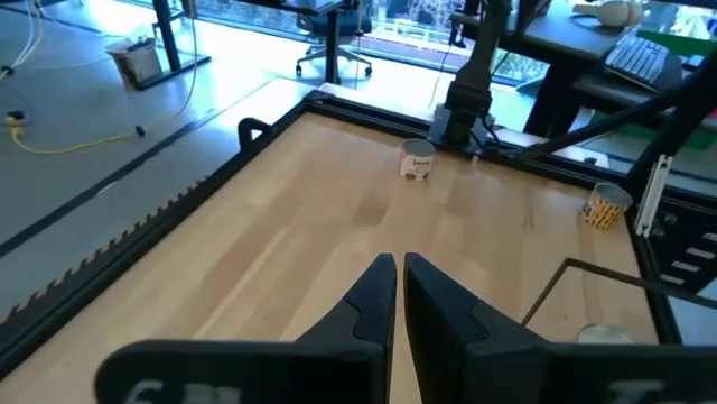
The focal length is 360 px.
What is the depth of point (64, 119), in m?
2.29
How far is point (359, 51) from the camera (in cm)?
314.0
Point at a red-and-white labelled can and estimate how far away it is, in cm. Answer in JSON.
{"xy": [417, 149], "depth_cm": 69.8}
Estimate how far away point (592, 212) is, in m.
0.67
